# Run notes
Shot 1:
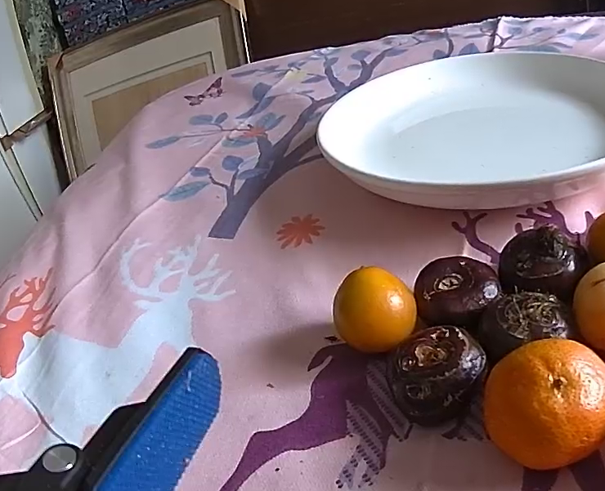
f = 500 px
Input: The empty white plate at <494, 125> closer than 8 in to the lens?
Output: No.
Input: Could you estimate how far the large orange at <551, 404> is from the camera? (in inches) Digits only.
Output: 5.4
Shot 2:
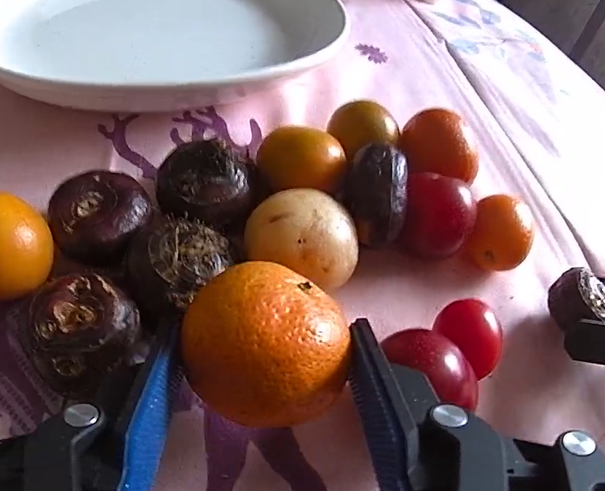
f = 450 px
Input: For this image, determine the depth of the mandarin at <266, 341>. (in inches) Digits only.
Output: 4.1
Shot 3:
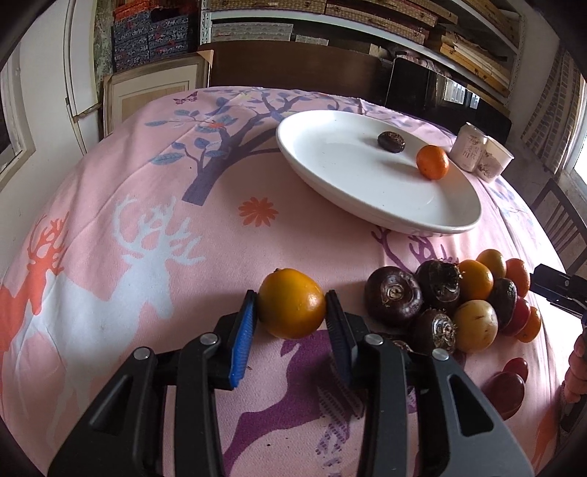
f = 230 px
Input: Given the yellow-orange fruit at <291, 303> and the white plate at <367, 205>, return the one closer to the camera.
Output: yellow-orange fruit
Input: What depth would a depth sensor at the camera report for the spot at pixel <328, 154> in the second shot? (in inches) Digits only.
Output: 7.2
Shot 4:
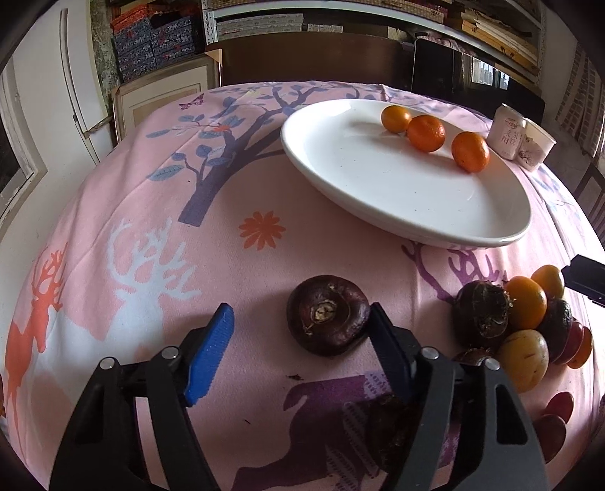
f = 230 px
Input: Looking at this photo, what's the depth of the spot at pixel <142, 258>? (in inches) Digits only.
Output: 5.7
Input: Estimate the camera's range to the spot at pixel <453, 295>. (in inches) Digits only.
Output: 4.9
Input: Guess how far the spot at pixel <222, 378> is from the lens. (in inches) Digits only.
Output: 4.0
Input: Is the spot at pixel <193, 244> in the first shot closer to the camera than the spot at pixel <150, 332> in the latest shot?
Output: No.
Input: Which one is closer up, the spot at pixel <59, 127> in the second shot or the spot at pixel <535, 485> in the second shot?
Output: spot at pixel <535, 485> in the second shot
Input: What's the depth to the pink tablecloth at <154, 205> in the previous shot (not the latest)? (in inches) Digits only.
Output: 6.9
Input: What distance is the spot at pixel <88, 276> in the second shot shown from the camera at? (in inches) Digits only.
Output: 5.3
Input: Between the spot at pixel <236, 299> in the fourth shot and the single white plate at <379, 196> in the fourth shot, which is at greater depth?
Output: single white plate at <379, 196> in the fourth shot
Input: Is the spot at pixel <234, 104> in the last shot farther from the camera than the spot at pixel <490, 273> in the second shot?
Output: Yes.
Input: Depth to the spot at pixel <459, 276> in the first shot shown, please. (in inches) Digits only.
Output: 8.8
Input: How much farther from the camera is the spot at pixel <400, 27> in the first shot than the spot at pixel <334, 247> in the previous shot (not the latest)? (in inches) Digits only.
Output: 38.8
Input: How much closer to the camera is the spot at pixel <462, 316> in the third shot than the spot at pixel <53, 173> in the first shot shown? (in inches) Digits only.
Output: 52.6
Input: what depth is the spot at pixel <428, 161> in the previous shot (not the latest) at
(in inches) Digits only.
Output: 9.2
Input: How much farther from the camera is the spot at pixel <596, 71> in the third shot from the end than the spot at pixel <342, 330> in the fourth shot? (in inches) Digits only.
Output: 32.1
